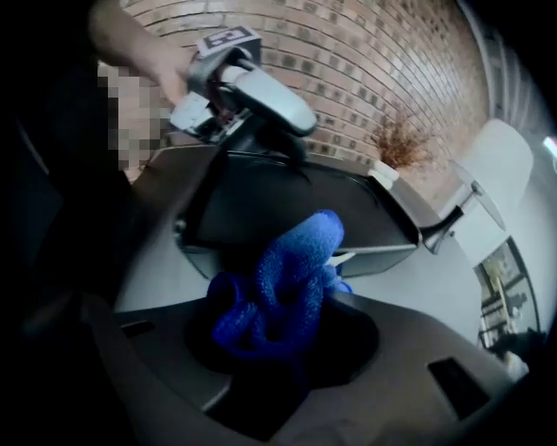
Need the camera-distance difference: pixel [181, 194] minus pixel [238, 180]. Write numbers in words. sixty-eight millimetres
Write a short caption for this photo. Fuzzy blue cloth by a black tray
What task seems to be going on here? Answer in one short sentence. A blue cloth is being handled by the gripper near a dark tray.
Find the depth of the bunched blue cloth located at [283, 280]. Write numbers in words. ninety-three millimetres
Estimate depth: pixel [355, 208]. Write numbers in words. one hundred thirty-seven millimetres
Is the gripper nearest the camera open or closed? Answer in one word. Closed
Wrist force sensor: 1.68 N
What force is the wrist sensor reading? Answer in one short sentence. The wrist force sensor reads 1.68 N.
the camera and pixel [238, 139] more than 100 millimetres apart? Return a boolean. true
